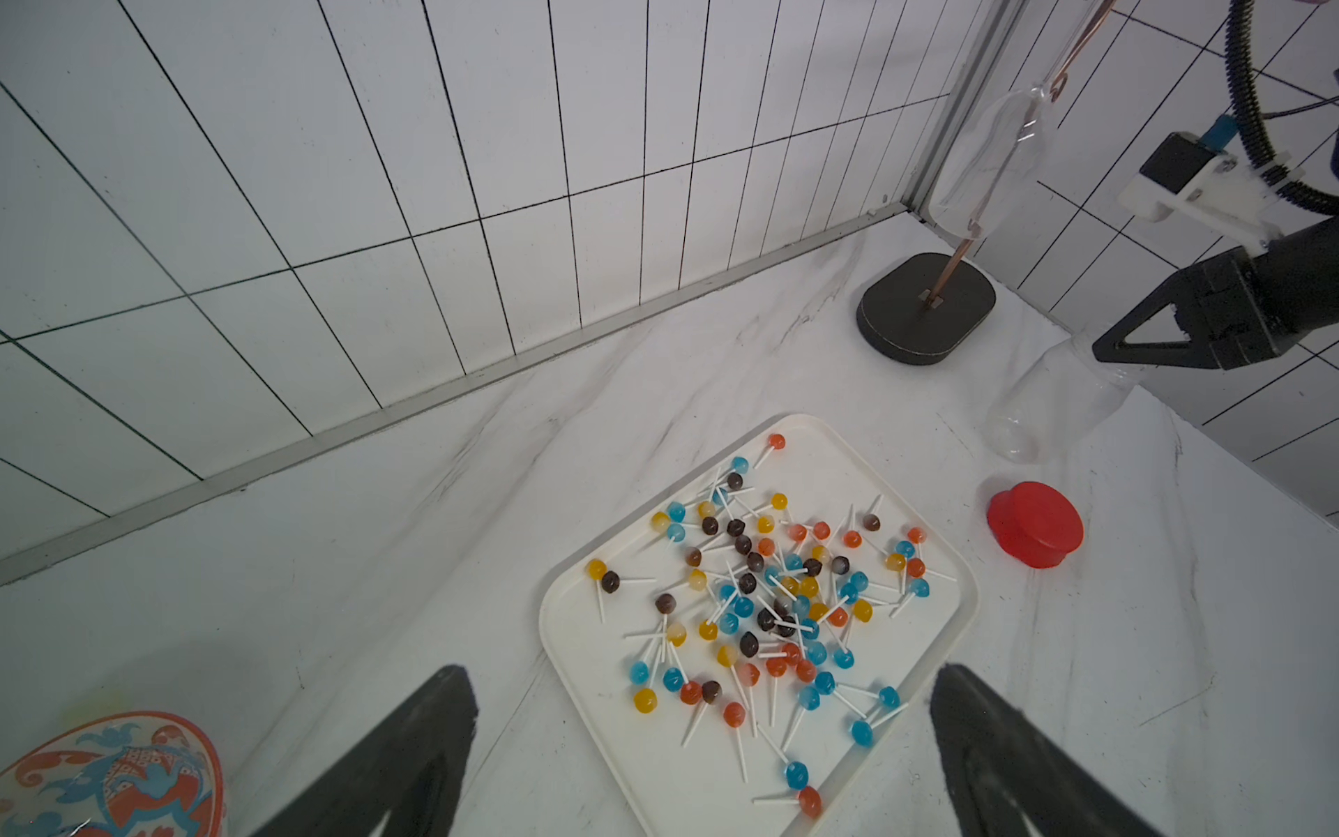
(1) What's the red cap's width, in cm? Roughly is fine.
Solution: around 7 centimetres
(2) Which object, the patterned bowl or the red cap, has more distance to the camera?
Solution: the red cap
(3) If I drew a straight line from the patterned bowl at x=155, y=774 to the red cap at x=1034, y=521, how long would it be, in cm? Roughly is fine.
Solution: around 60 centimetres
